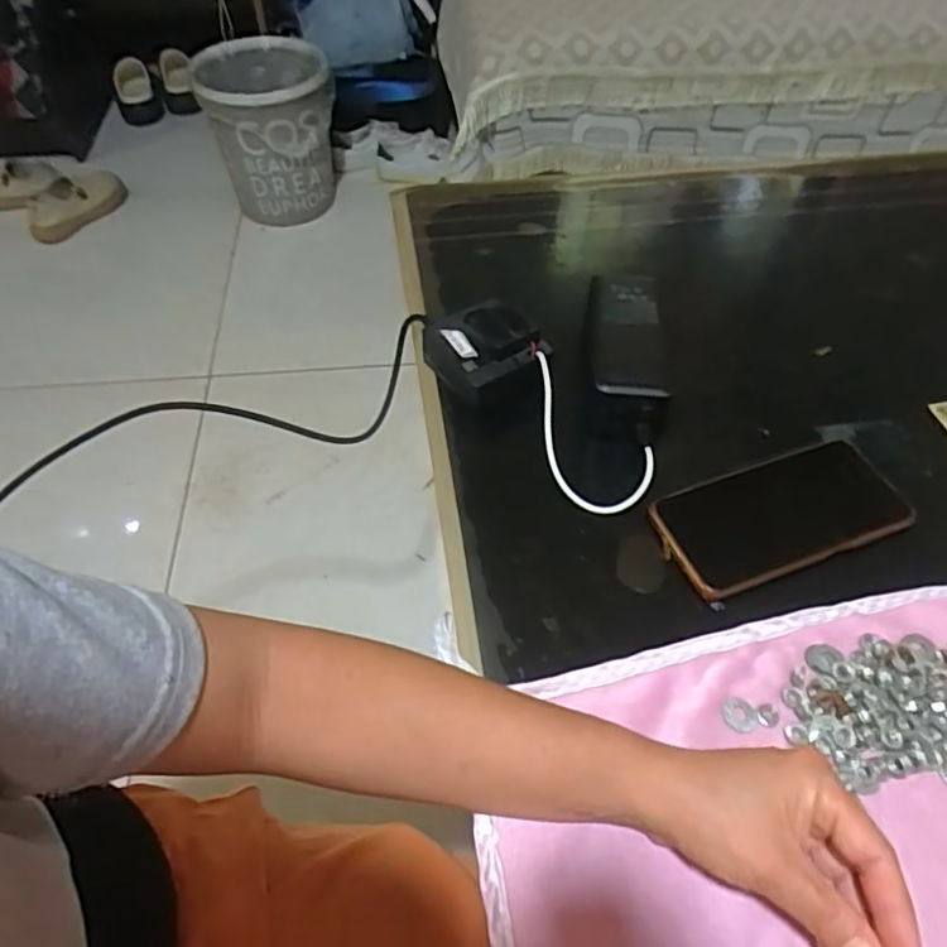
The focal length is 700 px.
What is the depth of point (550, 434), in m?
0.476
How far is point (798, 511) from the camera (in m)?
0.450
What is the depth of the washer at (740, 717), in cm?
38.6
